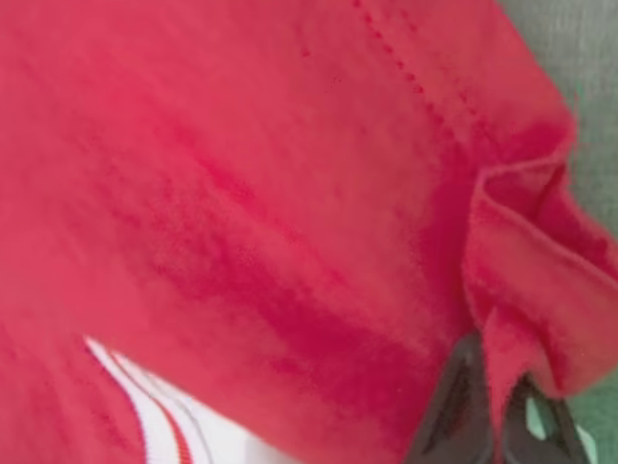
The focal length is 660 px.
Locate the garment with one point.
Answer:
(104,91)

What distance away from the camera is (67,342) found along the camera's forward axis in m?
0.154

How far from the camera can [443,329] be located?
0.334ft

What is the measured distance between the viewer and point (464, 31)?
3.88 inches

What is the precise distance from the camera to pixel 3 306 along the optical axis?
0.166 metres

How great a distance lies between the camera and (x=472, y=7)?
99 mm
